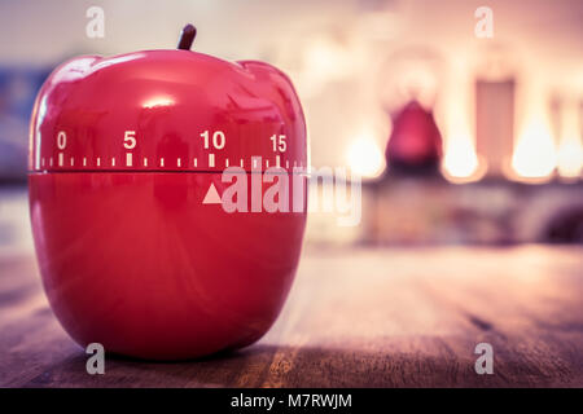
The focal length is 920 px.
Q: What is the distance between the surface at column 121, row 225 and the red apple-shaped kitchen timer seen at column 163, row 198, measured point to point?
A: 11 millimeters
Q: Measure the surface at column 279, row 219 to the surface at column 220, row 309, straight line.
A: 25 millimeters
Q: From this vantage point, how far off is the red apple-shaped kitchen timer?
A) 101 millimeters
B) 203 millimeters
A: B
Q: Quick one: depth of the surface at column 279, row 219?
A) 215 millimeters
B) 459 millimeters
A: A
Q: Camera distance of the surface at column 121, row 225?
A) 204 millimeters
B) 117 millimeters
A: A
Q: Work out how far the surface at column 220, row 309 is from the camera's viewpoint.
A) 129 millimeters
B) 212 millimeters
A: B
